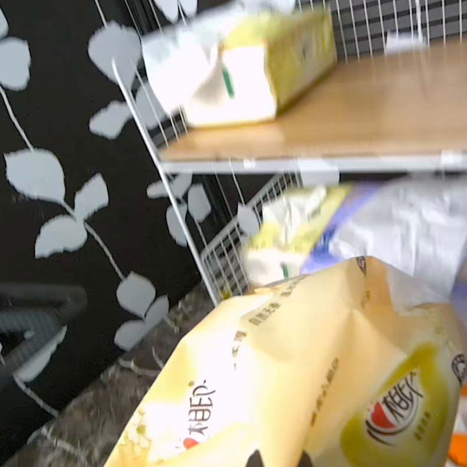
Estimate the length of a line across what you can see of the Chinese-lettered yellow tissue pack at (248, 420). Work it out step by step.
Physical size ≈ 9.6 cm
Endpoints: (130, 420), (453, 420)
Size in pixels = 453 - 130 = 323 px
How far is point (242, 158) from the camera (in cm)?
26.9
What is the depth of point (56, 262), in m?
0.719
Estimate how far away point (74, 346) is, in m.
0.765
